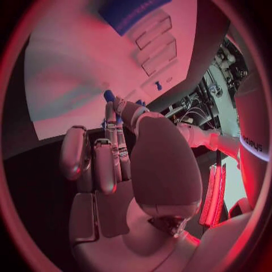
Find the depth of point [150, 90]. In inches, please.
Point [150, 90] appears at a camera distance of 8.8 inches.
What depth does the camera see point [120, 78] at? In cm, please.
Measured from the camera, point [120, 78] is 13.4 centimetres away.
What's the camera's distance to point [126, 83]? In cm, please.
The z-distance from the camera to point [126, 83] is 15.4 centimetres.
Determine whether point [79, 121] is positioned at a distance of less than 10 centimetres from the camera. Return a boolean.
false
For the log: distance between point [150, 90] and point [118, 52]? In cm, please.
Straight-line distance, point [150, 90] to point [118, 52]: 16.0 centimetres.
